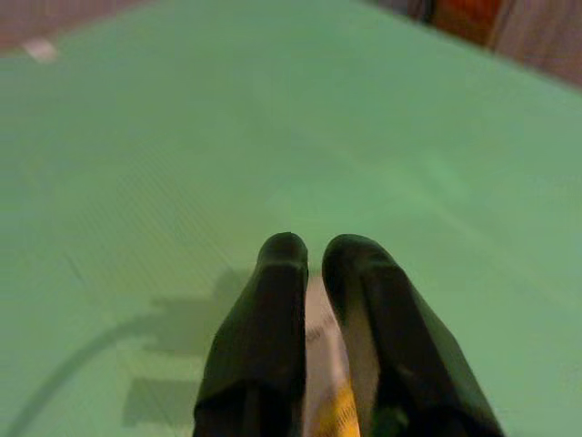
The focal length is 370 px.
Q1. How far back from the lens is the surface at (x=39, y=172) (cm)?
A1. 20.9 centimeters

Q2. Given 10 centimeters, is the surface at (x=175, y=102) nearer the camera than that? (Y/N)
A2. N

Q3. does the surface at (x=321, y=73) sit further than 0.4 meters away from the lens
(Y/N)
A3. N

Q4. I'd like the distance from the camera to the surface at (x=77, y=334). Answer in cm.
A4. 14.9 centimeters

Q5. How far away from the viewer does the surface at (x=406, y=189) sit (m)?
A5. 0.188 meters

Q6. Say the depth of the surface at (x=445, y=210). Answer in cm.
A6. 17.9 centimeters

